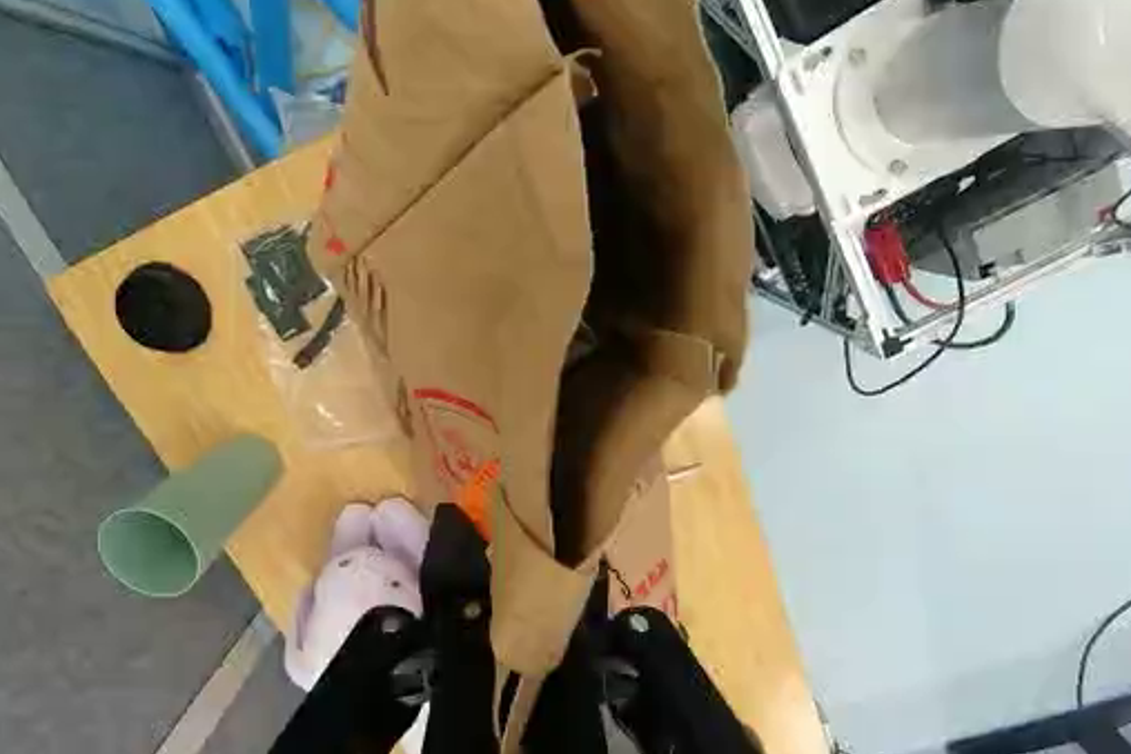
How far should the jaws open to grab the green tumbler, in centimeters? Digits only.
7.9

